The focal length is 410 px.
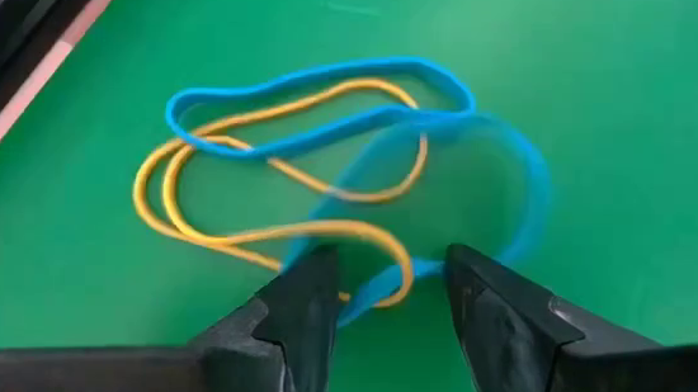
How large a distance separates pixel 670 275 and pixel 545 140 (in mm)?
48

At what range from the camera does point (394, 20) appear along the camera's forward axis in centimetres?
11.5

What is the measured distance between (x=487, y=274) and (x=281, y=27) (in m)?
0.085

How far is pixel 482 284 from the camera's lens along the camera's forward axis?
8.1cm

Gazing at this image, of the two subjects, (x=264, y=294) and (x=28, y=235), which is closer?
(x=264, y=294)

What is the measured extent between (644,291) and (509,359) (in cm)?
6.0

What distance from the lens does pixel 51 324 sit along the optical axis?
0.346 ft

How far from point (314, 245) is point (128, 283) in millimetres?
49

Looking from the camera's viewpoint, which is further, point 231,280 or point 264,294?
point 231,280

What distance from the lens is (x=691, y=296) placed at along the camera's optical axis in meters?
0.106

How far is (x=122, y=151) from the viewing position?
11.1 cm

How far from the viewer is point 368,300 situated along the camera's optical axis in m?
0.105

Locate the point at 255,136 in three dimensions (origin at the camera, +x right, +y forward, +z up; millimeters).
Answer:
(-25, 111, 16)

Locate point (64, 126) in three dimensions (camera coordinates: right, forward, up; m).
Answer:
(-0.078, 0.111, 0.019)

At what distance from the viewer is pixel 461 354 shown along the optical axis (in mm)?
105

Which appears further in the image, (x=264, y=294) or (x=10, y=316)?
(x=10, y=316)

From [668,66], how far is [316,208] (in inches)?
4.17

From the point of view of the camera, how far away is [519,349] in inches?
2.68

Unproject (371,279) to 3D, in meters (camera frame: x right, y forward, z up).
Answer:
(0.006, 0.106, -0.022)

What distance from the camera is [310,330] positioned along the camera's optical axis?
2.89 inches

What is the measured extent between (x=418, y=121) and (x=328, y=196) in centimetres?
3.1
